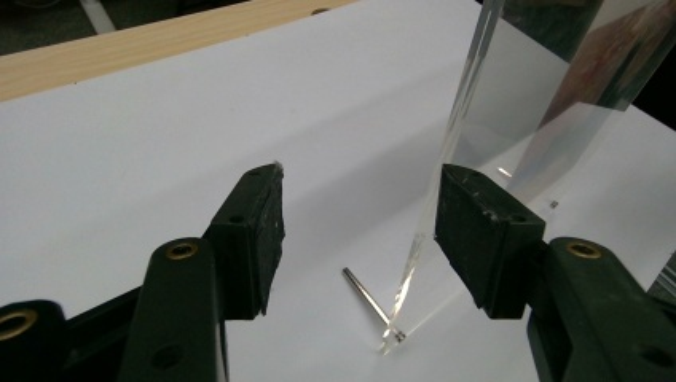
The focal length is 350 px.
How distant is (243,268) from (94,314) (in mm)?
29

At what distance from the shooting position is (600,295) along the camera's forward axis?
6.1 cm

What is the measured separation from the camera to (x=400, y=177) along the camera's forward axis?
0.354 meters

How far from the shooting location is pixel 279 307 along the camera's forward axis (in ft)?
0.864

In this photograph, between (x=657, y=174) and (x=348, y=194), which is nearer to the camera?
(x=348, y=194)

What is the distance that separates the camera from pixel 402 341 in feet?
0.864

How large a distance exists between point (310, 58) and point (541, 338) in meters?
0.425

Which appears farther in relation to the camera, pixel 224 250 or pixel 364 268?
pixel 364 268

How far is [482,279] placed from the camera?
84 millimetres

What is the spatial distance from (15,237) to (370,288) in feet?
0.910

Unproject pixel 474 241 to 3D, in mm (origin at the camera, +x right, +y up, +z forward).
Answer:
(34, -13, 87)

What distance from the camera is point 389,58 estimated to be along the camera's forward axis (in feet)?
1.530

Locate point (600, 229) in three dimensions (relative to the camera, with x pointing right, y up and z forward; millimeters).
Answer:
(273, -40, 357)

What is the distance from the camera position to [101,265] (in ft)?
0.857

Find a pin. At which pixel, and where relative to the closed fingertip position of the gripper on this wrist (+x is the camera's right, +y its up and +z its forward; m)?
[362,290], offset (0.010, -0.078, 0.168)

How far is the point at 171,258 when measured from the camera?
0.071m

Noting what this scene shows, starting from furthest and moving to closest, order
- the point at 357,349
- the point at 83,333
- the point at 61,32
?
the point at 61,32, the point at 357,349, the point at 83,333

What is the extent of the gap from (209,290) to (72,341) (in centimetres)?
2.8
